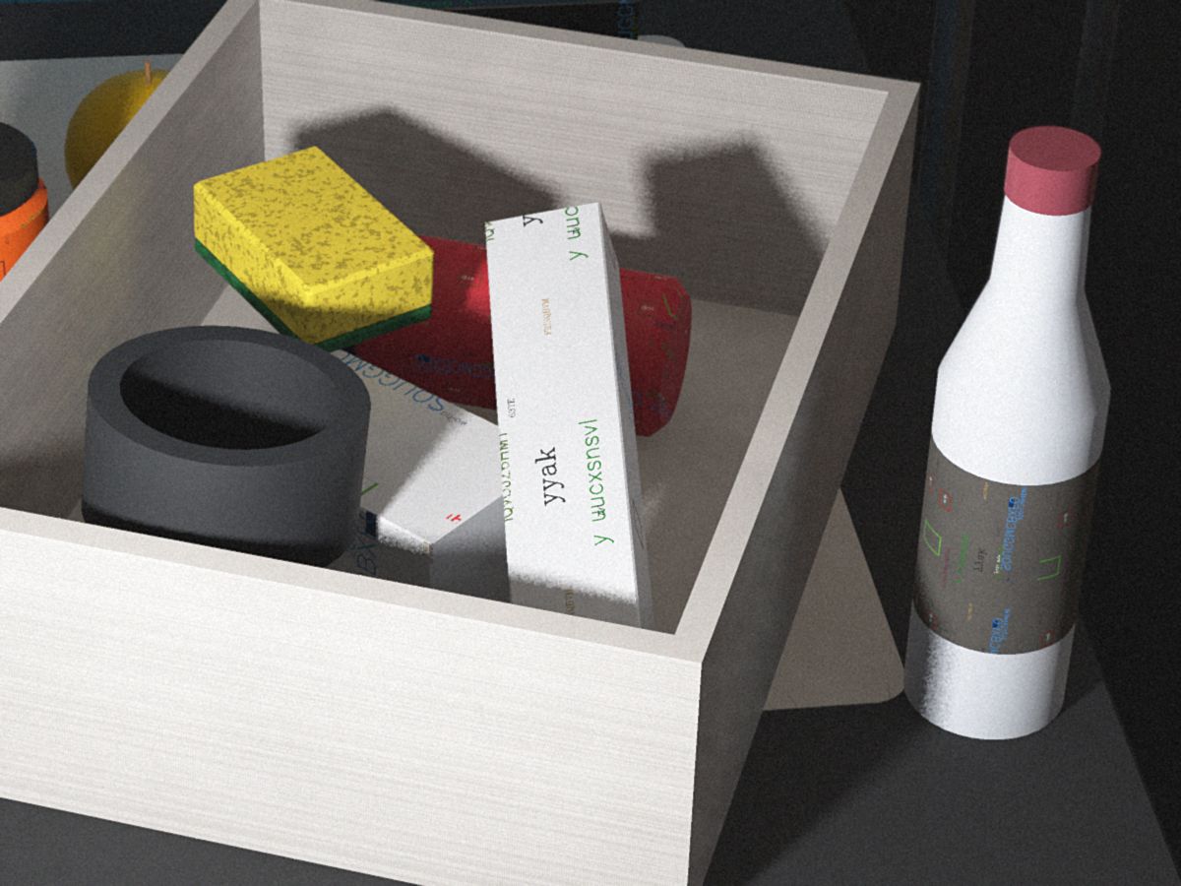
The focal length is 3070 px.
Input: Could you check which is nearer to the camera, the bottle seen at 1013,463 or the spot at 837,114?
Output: The bottle seen at 1013,463.
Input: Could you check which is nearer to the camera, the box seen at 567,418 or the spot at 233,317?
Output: The box seen at 567,418.
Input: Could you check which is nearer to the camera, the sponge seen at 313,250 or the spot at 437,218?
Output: The sponge seen at 313,250.
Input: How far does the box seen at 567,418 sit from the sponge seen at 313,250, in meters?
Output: 0.15 m.
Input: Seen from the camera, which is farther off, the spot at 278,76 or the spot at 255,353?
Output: The spot at 278,76.
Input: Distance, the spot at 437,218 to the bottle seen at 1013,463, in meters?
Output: 0.40 m.
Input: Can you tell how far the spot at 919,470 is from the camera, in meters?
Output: 1.27 m.
